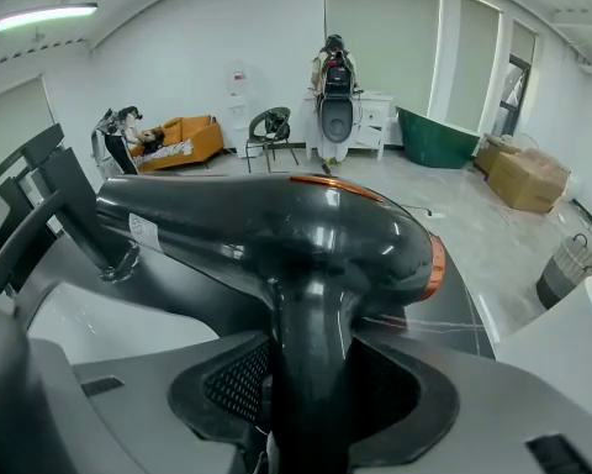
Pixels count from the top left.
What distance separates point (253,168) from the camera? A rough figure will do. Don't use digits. Two hundred twenty-six centimetres.
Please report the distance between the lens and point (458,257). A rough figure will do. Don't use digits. Ninety-six centimetres.
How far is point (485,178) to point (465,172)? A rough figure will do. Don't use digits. Twenty-nine centimetres.
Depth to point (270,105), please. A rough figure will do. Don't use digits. Two hundred thirty-two centimetres.
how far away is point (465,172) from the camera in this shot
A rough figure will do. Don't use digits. One hundred eighty-three centimetres.
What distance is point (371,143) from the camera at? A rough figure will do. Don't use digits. Two hundred two centimetres.
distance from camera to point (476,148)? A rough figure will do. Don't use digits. One hundred eighty-three centimetres.
